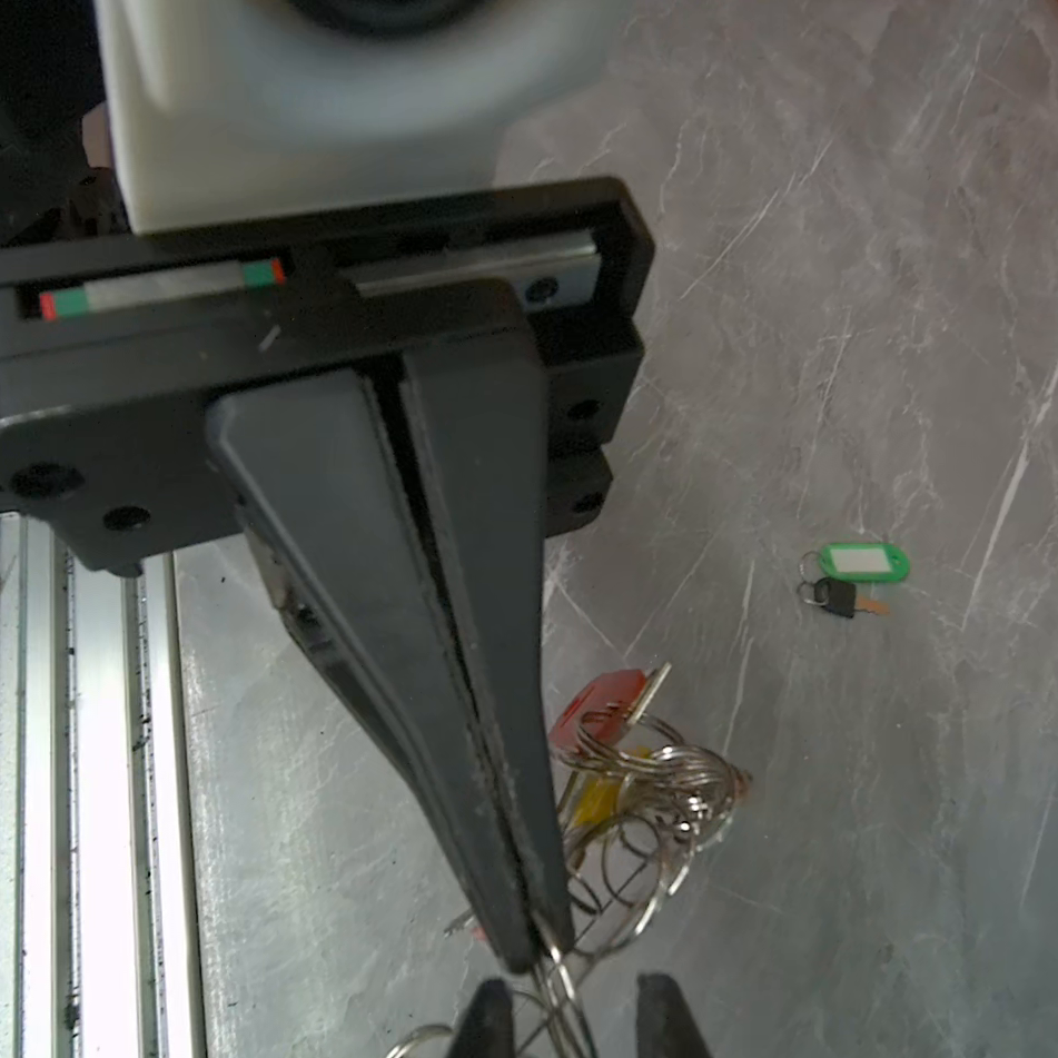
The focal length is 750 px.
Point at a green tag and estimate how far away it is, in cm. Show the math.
Location: (871, 563)
Opposite edges: (819, 562), (908, 562)
Size in the image = 908 - 819 = 89 px
Actual size ≈ 4.9 cm
Depth = focal length * actual size / size in the image = 750 * 4.9 / 89 = 41.3 cm
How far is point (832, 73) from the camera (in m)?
0.55
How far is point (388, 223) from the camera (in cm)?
11.1
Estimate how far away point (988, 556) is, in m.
0.41
